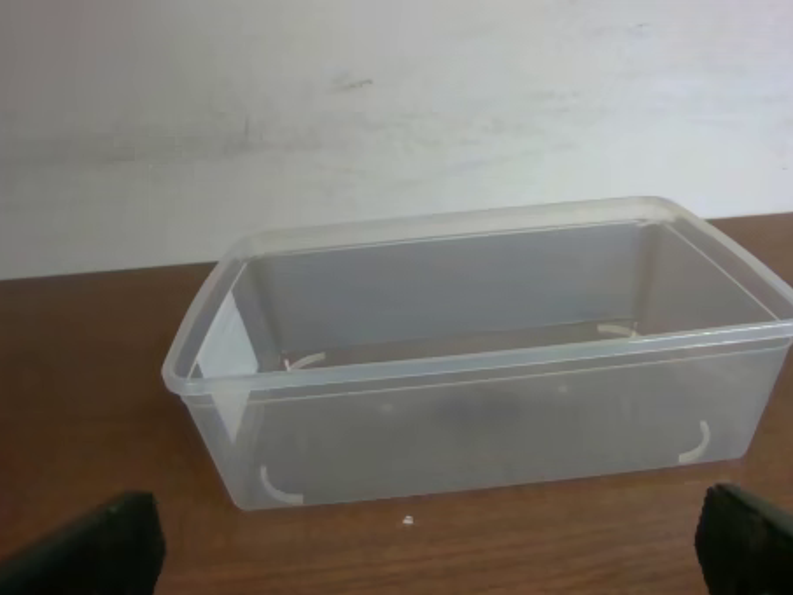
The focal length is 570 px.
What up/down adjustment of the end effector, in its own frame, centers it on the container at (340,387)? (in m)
Down by 0.077 m.

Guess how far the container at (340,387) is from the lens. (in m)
0.270 m.

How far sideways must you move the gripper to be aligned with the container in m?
Left by 0.044 m.

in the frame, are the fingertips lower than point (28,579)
No.

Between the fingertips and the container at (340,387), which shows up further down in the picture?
The fingertips.

